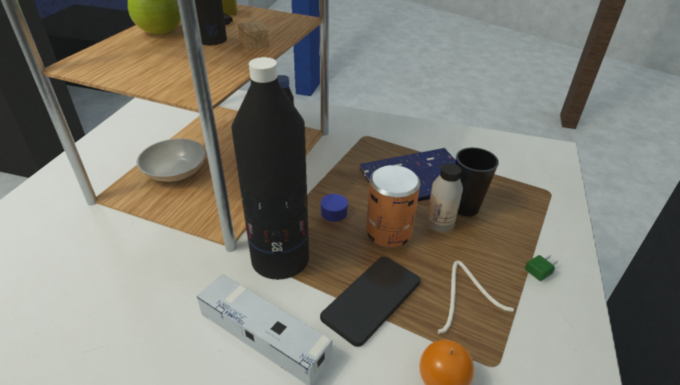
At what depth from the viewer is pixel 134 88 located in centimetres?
61.9

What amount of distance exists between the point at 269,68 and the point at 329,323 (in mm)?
329

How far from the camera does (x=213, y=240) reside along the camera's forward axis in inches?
28.93

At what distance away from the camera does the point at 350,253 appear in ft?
2.374

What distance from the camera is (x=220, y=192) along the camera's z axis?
0.647 meters

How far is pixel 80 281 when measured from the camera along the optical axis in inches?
26.52

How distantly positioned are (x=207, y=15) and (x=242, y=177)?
0.286 m

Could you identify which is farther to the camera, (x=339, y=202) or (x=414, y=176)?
(x=339, y=202)

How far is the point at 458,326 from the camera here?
626 mm

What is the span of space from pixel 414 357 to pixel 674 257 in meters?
0.676

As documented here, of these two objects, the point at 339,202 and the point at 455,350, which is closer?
the point at 455,350

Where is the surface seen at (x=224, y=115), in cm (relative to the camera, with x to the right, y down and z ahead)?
(-25.2, -16.9, 103.0)

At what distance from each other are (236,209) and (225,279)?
184 mm

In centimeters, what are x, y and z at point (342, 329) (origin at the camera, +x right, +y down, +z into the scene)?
(0.3, 17.7, 60.9)

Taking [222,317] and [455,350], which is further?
[222,317]

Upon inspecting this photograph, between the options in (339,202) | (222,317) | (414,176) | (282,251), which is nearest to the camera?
(222,317)

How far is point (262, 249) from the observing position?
64.7cm

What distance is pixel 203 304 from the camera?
610mm

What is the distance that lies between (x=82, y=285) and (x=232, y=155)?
355 mm

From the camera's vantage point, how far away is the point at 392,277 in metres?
0.677

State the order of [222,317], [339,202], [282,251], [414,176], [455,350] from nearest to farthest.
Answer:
[455,350], [222,317], [282,251], [414,176], [339,202]

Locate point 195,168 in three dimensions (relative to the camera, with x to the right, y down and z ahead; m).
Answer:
(-0.254, -0.042, 0.828)

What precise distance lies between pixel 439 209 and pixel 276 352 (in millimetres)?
335
